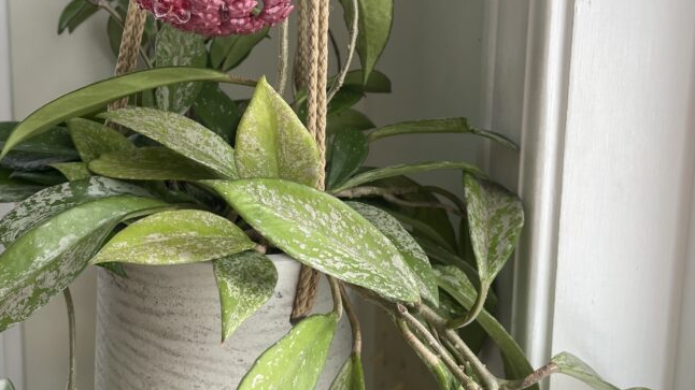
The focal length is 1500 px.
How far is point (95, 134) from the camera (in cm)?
82.4
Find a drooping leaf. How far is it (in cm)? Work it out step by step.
Location: (103, 98)
Endpoints: (6, 140), (229, 75)
Apparent size = √((229 - 6)² + (140 - 75)²) = 232 px
Actual size ≈ 12.1 cm
Distance = focal length × actual size / apparent size = 1500 × 12.1 / 232 = 78.2 cm
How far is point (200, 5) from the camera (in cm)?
74.4
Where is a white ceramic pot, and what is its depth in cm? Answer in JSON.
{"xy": [188, 373], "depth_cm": 81.9}
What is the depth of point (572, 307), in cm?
84.8
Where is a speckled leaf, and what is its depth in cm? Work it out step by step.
Location: (322, 235)
Endpoints: (204, 182), (419, 288)
Apparent size = √((419 - 204)² + (288 - 182)²) = 240 px
Actual size ≈ 11.3 cm
Distance = focal length × actual size / apparent size = 1500 × 11.3 / 240 = 70.6 cm
